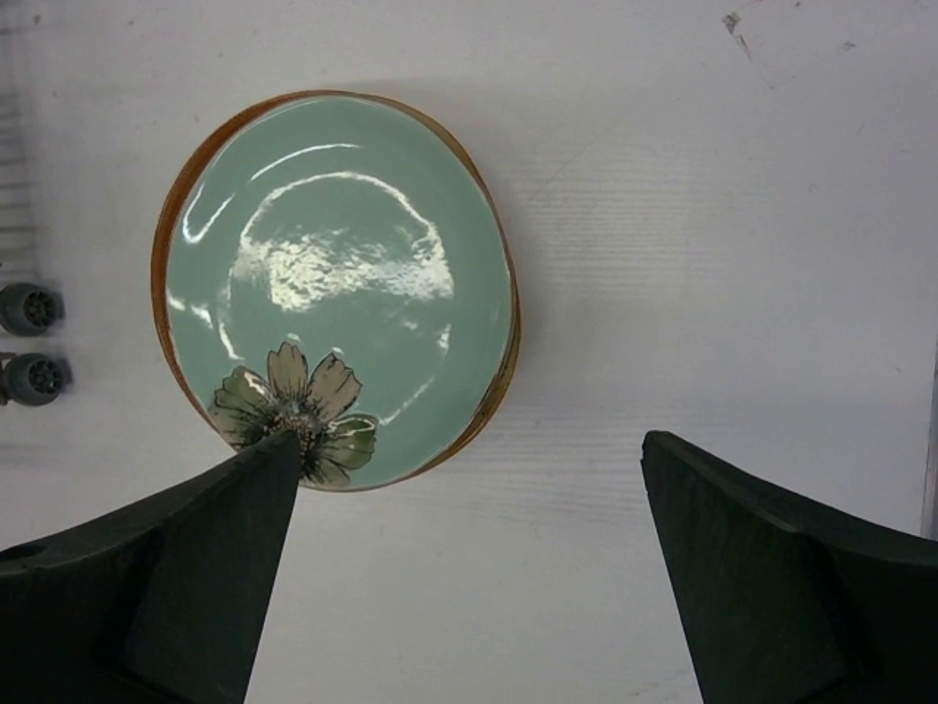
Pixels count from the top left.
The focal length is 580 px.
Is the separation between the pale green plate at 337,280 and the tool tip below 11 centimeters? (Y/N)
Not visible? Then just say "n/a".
N
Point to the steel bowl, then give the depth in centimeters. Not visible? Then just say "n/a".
n/a
